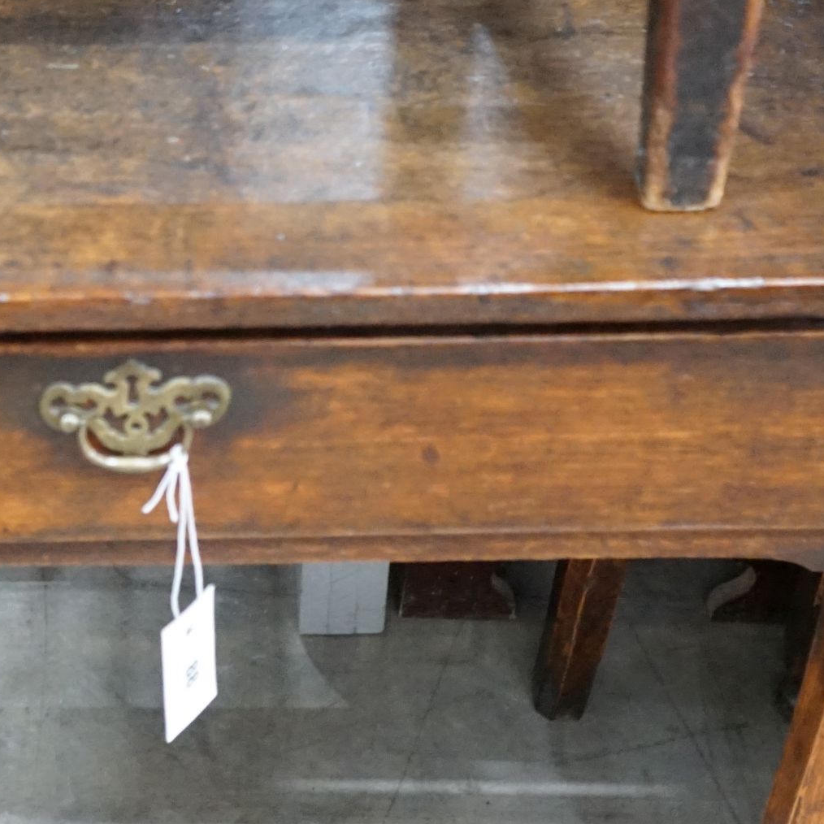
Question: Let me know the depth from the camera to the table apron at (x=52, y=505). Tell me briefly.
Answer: About 1076 millimetres.

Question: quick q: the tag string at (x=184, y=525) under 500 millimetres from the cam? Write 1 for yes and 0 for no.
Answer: 0

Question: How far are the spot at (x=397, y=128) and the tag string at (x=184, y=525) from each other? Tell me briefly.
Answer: They're about 189 millimetres apart.

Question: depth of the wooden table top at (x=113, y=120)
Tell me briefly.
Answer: Approximately 1081 millimetres.

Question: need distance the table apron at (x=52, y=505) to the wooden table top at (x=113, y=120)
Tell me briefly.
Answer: Looks like 165 millimetres.

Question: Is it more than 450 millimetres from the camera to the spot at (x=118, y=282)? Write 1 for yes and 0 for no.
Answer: 1

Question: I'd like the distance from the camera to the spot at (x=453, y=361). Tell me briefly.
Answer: Approximately 1026 millimetres.

